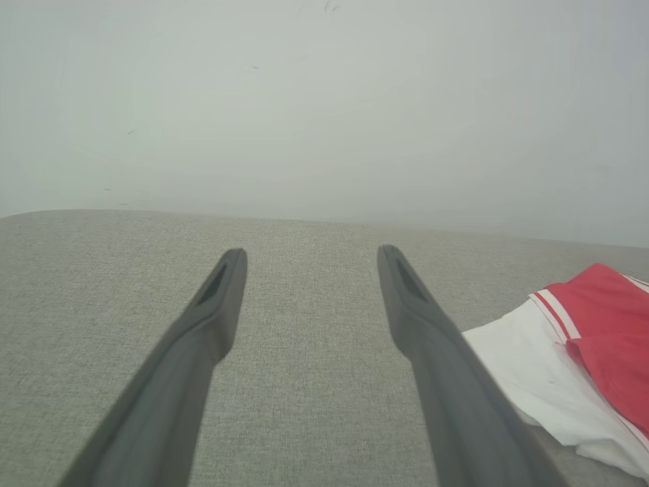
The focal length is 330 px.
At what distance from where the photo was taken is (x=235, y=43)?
47.4cm

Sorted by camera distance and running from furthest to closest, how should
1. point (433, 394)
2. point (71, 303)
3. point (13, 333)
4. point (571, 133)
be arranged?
point (571, 133) > point (71, 303) > point (13, 333) > point (433, 394)

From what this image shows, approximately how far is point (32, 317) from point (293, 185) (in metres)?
0.417

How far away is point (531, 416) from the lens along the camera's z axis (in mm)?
207

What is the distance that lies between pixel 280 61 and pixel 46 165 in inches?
17.53

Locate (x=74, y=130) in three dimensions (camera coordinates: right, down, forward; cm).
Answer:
(-41.5, -18.6, 53.0)

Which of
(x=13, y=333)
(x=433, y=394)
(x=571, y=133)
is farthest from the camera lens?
(x=571, y=133)

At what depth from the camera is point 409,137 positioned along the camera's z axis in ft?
1.817

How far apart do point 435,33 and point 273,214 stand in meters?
0.396

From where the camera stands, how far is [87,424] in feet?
0.591

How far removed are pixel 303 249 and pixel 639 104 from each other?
65.4cm

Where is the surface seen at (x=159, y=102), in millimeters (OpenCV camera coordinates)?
(-263, -224, 513)

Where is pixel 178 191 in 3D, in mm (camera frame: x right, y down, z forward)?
(-264, -95, 591)

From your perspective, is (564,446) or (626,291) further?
(626,291)

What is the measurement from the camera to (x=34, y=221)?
1.215 ft

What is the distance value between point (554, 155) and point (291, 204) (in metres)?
0.488

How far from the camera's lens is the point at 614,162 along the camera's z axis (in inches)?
23.32

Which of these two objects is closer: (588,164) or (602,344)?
(602,344)

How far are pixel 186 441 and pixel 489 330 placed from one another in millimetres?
266

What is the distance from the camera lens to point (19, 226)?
35.7cm

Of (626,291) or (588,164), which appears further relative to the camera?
(588,164)

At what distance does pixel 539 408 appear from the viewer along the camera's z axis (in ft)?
0.696

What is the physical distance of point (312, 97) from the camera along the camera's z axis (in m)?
0.516
